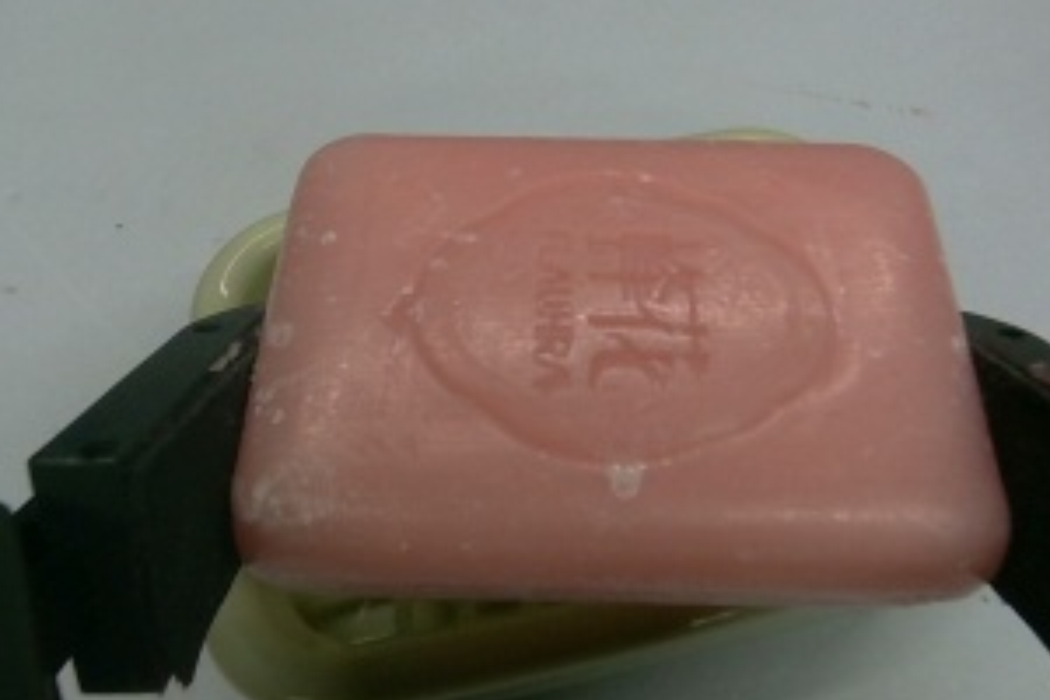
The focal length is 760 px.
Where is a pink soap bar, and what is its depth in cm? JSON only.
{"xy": [614, 393], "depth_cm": 7.2}
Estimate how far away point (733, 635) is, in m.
0.129
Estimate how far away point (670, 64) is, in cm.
19.9
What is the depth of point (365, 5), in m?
0.210
